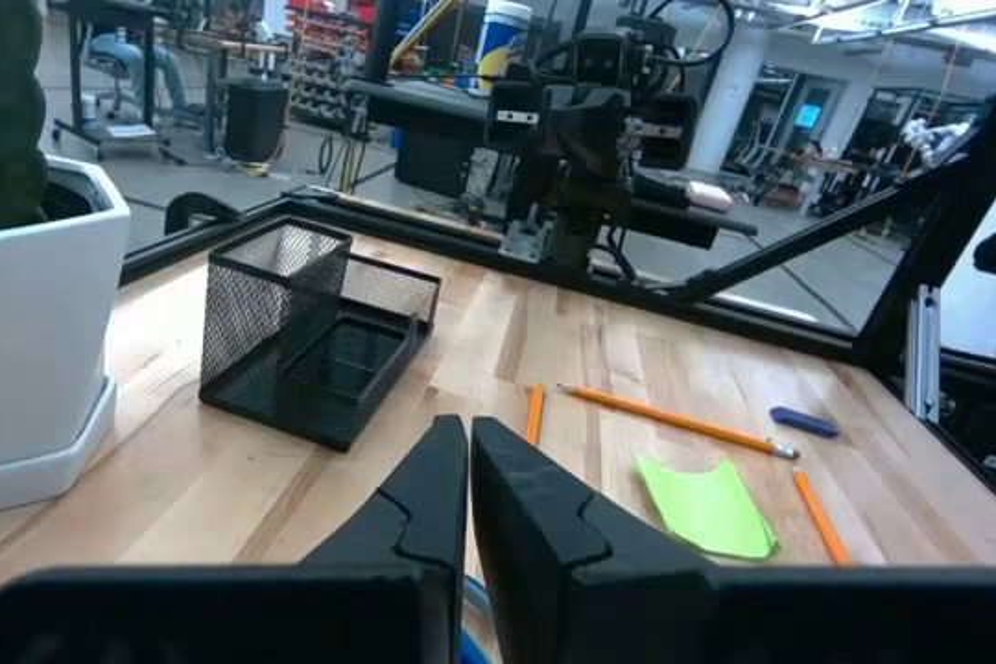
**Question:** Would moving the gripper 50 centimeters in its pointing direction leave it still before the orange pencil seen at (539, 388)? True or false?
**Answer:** false

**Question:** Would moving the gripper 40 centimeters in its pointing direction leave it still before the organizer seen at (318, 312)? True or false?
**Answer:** false

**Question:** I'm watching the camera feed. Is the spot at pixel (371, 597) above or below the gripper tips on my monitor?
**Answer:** below

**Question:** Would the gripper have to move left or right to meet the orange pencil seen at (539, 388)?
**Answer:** right

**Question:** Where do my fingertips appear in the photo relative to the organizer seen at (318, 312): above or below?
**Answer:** below

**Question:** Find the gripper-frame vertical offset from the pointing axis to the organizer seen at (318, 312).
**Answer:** down 7.7 centimeters

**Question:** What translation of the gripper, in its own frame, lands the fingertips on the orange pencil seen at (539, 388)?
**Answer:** right 8.7 centimeters, down 14.2 centimeters, forward 33.2 centimeters

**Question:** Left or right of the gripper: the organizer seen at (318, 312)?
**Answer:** left

